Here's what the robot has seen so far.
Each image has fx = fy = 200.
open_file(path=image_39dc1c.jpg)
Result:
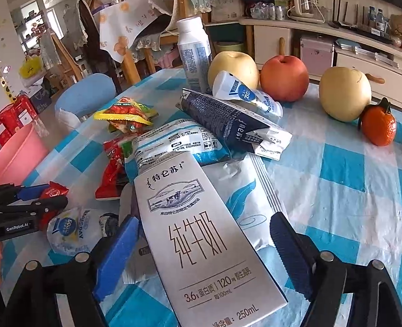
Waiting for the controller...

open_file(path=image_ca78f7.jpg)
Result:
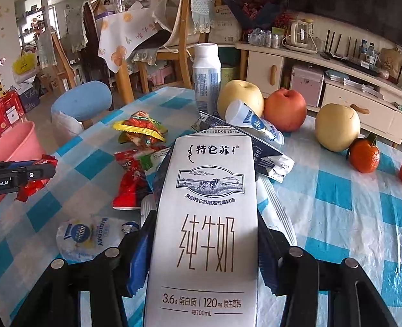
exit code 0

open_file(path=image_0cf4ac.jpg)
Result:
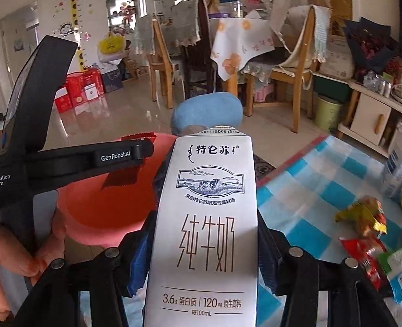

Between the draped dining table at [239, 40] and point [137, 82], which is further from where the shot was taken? Point [137, 82].
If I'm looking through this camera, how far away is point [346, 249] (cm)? 17.6 cm.
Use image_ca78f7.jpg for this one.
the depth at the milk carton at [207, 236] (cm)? 9.1 cm.
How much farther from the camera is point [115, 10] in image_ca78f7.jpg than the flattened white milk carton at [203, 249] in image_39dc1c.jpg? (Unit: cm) 88.1 cm.
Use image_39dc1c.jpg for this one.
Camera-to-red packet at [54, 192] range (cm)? 20.4 cm.
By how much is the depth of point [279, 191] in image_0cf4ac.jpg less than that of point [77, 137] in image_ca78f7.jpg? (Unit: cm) 4.8 cm.
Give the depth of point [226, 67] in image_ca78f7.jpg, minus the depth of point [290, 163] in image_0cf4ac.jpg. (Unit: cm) 102.9 cm.
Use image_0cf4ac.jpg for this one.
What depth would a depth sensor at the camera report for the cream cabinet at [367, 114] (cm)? 90.3 cm.
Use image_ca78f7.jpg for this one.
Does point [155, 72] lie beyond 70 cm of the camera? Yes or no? Yes.
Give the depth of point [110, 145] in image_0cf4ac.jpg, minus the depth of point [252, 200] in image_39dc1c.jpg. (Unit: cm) -3.2 cm.
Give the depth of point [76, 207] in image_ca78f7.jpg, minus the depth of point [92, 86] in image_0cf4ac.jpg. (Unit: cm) -212.9 cm.
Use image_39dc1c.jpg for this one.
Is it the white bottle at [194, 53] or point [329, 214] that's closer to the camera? Point [329, 214].
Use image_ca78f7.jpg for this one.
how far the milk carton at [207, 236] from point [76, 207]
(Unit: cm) 20.4 cm.
